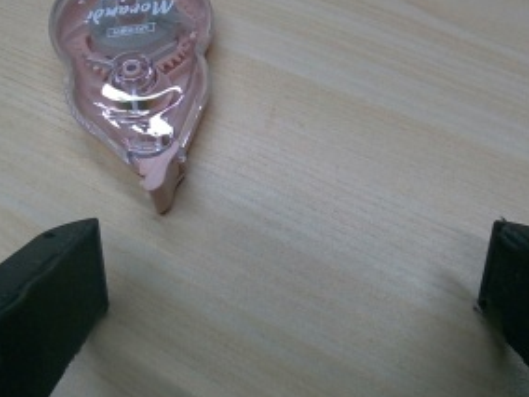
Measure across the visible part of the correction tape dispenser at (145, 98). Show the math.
True size ~ 3.9 cm
Opposite edges: (67, 98), (205, 98)
Size in pixels = 205 - 67 = 138 px
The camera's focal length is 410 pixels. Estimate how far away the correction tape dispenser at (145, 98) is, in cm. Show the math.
Distance = focal length * true size / size in pixels = 410 * 3.9 / 138 = 11.6 cm
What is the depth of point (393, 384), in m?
0.091
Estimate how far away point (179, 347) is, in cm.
9.4
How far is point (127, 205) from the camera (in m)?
0.111
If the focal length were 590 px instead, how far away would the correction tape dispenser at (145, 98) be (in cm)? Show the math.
Distance = focal length * true size / size in pixels = 590 * 3.9 / 138 = 16.7 cm
